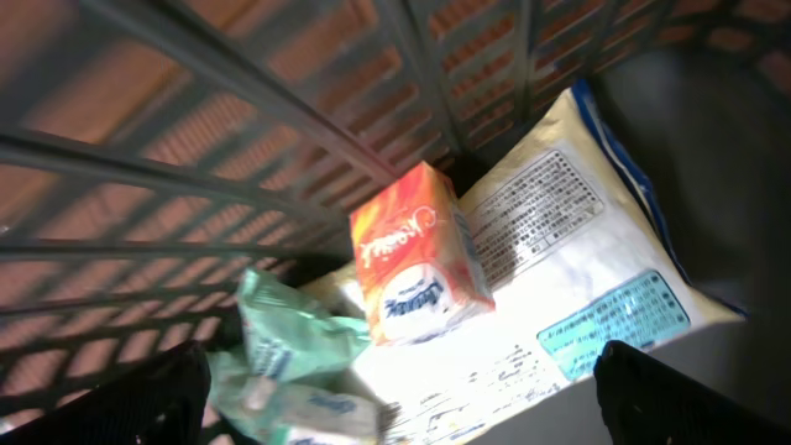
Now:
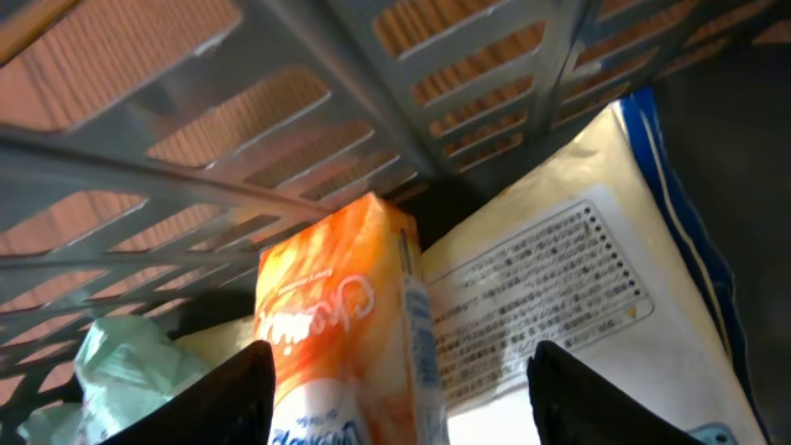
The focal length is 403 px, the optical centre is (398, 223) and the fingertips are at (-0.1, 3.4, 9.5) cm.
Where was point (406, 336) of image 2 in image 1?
[457, 235]
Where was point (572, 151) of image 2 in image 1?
[545, 122]
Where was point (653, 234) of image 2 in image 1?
[599, 163]
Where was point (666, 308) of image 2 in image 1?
[612, 206]
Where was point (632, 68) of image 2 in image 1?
[573, 68]
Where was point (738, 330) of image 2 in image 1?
[659, 216]
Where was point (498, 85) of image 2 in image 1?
[490, 88]
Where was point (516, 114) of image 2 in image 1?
[506, 105]
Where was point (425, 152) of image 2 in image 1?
[455, 133]
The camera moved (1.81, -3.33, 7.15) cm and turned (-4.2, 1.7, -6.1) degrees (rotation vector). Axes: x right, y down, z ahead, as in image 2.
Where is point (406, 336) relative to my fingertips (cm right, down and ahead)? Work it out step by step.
In image 1: (457, 235)
Lens distortion: small
Corrected for the turn = (457, 235) rotated by (4.2, -1.7, 6.1) degrees = (445, 211)
Disparity in y = 211 - 336 = -125 px
Pixels from centre = 211 - 223 = -12 px
Depth = (focal length · move down - pixels from centre · move ahead) / disparity = (403 · (-3.33) - (-12) · 7.15) / (-125) = (-1341.99 - (-85.8)) / (-125) = -1256.19 / (-125) = 10.0 cm
Right of the camera = (x - centre x) · depth / focal length = (406 - 398) · 10.0 / 403 = 0.2 cm
Down from the camera = (y - centre y) · depth / focal length = (336 - 223) · 10.0 / 403 = 2.8 cm
Offset = (right, down, depth) - fingertips = (0.2, 2.8, 10.0) - (-0.1, 3.4, 9.5) = (0.3, -0.6, 0.5) cm
Is that point where the fingertips would close? maybe
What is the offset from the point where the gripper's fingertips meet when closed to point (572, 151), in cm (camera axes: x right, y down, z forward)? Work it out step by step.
In image 1: (545, 122)
Lens distortion: small
Corrected for the turn = (545, 122) rotated by (4.2, -1.7, 6.1) degrees = (546, 107)
Disparity in y = 107 - 151 = -44 px
Pixels from centre = 107 - 223 = -116 px
Depth = (focal length · move down - pixels from centre · move ahead) / disparity = (403 · (-3.33) - (-116) · 7.15) / (-44) = (-1341.99 - (-829.4)) / (-44) = -512.59 / (-44) = 11.6 cm
Right of the camera = (x - centre x) · depth / focal length = (572 - 398) · 11.6 / 403 = 5.0 cm
Down from the camera = (y - centre y) · depth / focal length = (151 - 223) · 11.6 / 403 = -2.1 cm
Offset = (right, down, depth) - fingertips = (5.0, -2.1, 11.6) - (-0.1, 3.4, 9.5) = (5.1, -5.5, 2.1) cm
Is that point where the fingertips would close? no
